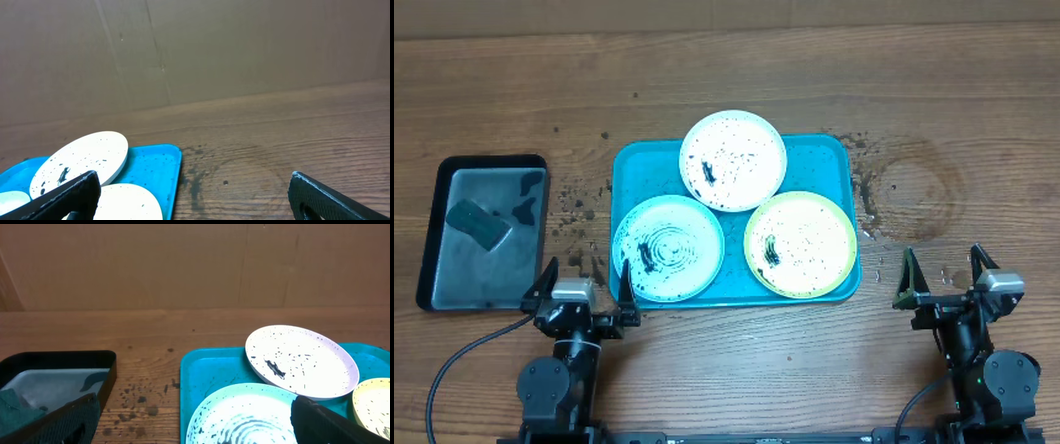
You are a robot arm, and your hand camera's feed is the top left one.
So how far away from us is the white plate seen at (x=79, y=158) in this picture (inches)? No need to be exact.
17in.
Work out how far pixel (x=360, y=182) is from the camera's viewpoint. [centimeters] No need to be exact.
28cm.
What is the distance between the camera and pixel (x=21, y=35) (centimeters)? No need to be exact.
61cm.
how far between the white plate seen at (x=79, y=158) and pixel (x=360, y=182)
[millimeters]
511mm.
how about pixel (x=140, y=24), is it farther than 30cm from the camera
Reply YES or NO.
YES.
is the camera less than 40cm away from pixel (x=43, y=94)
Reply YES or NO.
NO.
